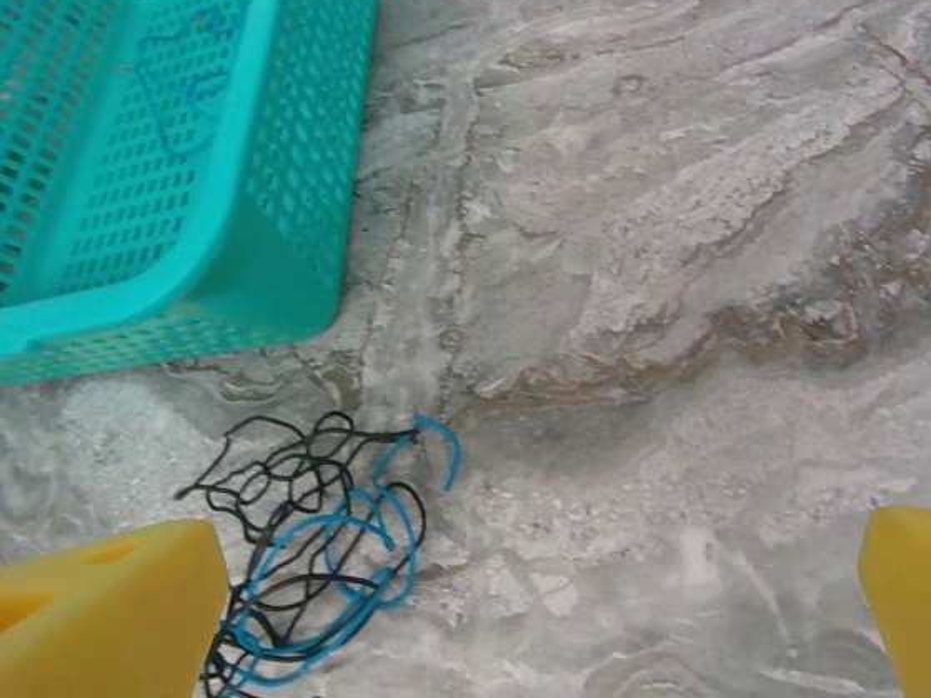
**Question:** Left or right: where is the teal basket @ 187,39 relative to the jaws?
**Answer:** left

**Question:** Along the approach vector, what's the offset from the TCP to the teal basket @ 187,39, in cm? No need to be exact. Leave out the unit.
**Answer:** 37

